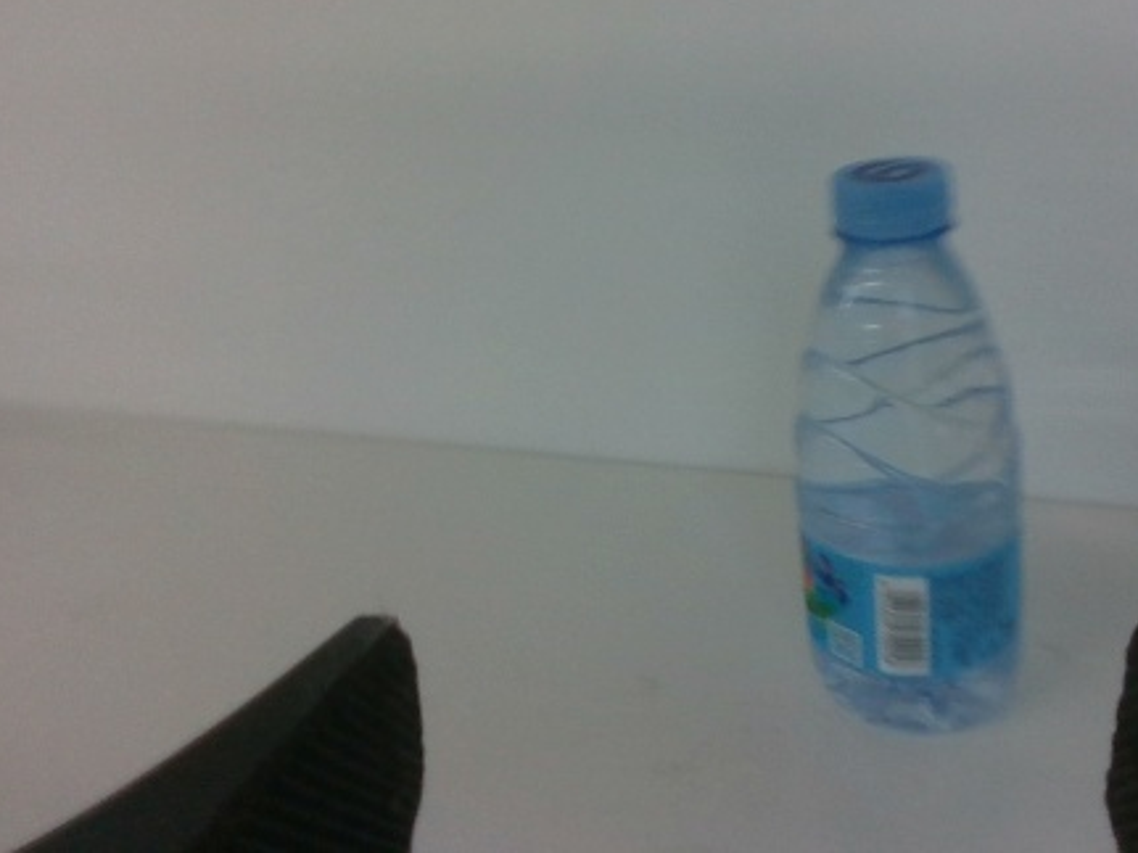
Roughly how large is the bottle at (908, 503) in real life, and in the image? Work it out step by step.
Physical size: about 16.7 cm
Endpoints: (908, 159), (908, 727)
Size in pixels = 727 - 159 = 568 px
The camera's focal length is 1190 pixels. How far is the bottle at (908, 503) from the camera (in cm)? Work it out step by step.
Depth = focal length * physical size / size in pixels = 1190 * 16.7 / 568 = 35.0 cm
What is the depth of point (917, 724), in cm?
35.8
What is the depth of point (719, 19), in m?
0.44
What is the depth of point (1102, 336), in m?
0.44
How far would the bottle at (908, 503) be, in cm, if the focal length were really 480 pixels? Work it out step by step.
Depth = focal length * physical size / size in pixels = 480 * 16.7 / 568 = 14.1 cm
